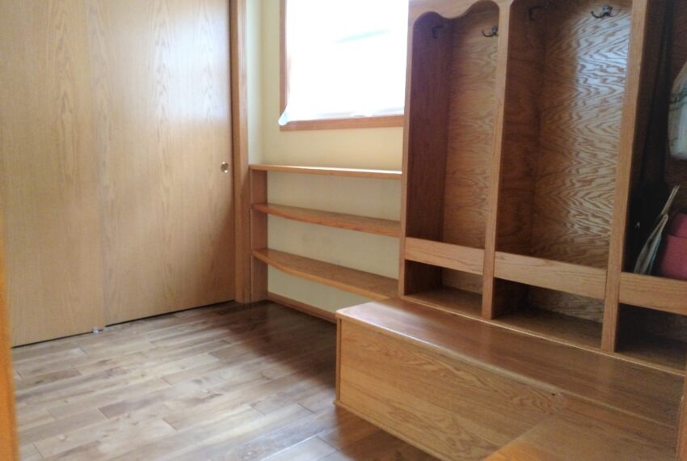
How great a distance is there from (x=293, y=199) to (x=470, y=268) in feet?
5.64

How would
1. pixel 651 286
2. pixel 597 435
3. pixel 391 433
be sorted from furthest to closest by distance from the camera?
pixel 391 433, pixel 651 286, pixel 597 435

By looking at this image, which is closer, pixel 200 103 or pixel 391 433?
pixel 391 433

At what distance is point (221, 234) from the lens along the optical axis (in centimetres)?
355

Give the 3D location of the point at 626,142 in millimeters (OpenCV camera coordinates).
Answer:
(880, -272, 1564)

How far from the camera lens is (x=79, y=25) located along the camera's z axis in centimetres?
277

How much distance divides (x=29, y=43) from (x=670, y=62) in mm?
2902

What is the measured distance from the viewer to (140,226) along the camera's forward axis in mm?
3152

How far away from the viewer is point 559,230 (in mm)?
2002

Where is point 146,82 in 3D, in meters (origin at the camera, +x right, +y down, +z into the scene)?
(-1.20, -0.90, 3.07)

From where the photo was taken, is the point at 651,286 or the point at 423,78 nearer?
the point at 651,286

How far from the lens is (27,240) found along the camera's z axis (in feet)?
8.91

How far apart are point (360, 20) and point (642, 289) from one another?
207cm

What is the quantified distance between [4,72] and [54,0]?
469 mm

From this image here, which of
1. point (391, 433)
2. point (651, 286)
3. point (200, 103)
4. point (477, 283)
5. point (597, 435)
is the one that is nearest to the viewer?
point (597, 435)

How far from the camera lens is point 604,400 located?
1.37 m

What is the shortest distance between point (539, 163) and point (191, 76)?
7.46 ft

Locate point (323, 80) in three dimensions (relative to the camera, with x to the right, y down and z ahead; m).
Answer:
(-0.12, -0.93, 3.12)

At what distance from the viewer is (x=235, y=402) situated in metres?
2.17

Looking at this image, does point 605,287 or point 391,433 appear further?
point 391,433

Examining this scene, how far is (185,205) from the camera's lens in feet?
10.9

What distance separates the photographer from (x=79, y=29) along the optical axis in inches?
109

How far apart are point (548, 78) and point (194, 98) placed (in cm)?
222
